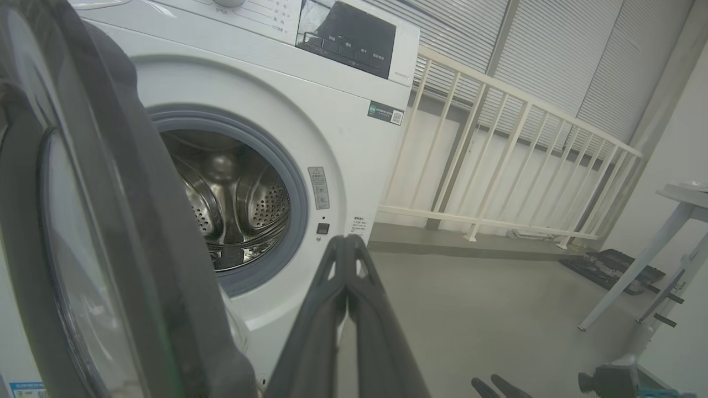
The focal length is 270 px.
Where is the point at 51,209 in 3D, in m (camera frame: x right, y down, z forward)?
(-0.367, 0.019, 0.320)

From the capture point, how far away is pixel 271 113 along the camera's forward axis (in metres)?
0.382

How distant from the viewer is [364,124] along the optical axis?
42.2 centimetres

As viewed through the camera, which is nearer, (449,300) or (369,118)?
(369,118)

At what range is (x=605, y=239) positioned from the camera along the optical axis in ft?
8.130

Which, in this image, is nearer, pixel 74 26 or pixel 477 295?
pixel 74 26

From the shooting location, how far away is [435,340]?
3.086 feet

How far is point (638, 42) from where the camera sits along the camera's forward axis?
1648mm

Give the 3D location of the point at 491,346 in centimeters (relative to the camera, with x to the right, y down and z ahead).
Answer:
(49.4, 54.7, 97.0)

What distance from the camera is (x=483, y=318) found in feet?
3.692

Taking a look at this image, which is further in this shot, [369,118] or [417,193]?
[417,193]

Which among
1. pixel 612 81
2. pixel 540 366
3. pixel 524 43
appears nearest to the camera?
pixel 540 366

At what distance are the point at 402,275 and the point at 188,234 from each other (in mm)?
1240

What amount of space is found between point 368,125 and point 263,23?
193 millimetres

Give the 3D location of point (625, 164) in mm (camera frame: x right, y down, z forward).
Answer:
(2072, -221, 2012)

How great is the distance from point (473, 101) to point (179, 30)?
1382mm

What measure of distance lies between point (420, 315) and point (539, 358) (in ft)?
1.436

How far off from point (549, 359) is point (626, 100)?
75.83 inches

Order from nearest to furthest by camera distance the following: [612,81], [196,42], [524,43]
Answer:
[196,42] → [524,43] → [612,81]

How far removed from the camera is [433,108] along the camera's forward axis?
135.5 centimetres

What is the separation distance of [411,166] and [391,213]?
0.875 ft

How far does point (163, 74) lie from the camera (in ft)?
1.091

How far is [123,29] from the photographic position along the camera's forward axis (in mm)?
310
